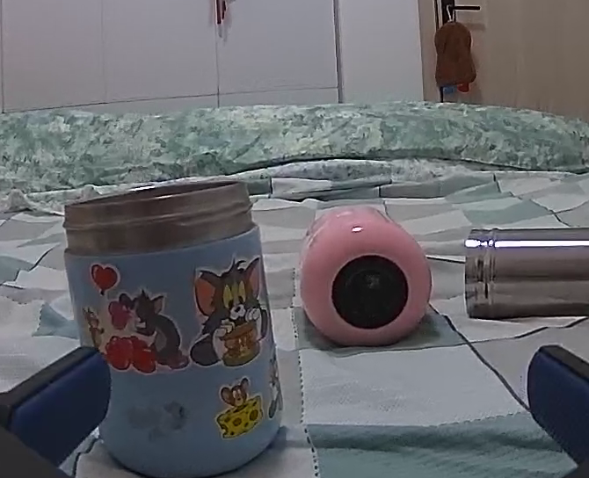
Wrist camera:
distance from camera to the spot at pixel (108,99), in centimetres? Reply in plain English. The distance between the lens and the spot at pixel (108,99) is 234.5 centimetres.
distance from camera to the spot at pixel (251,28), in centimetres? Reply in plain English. The distance between the lens and the spot at pixel (251,28) is 229.5 centimetres.
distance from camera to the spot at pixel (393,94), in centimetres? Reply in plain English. The distance between the lens and the spot at pixel (393,94) is 232.6 centimetres.
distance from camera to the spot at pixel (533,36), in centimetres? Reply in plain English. The distance between the lens and the spot at pixel (533,36) is 228.4 centimetres.
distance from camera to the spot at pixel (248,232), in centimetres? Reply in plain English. The distance between the lens and the spot at pixel (248,232) is 25.7 centimetres.
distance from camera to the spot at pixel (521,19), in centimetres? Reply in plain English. The distance between the lens and the spot at pixel (521,19) is 227.5 centimetres.
